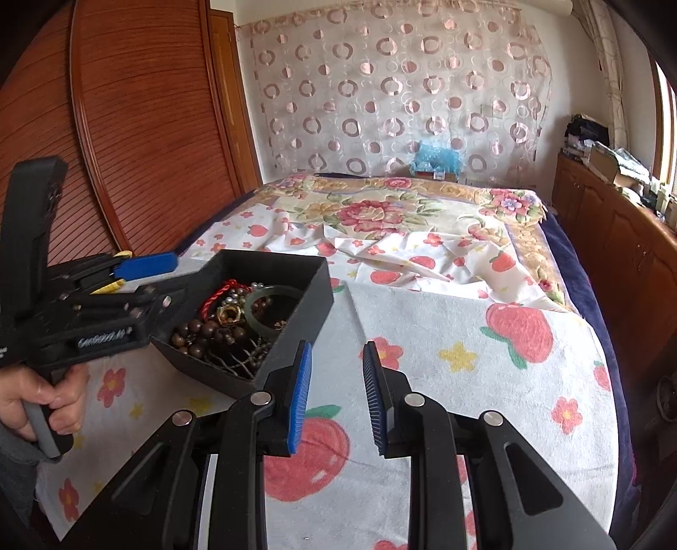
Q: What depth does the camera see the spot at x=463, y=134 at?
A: Approximately 146.5cm.
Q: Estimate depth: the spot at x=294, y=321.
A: Its depth is about 18.0cm.
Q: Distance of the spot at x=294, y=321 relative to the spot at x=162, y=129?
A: 107.0cm
